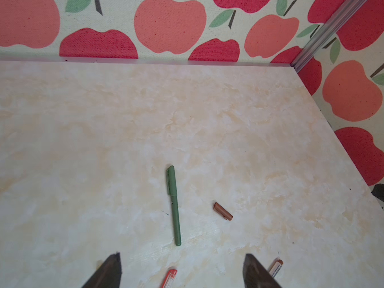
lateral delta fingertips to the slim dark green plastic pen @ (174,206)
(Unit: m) Looks like 0.014 m left.
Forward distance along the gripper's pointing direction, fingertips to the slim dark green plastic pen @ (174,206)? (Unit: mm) Close to 211 mm.
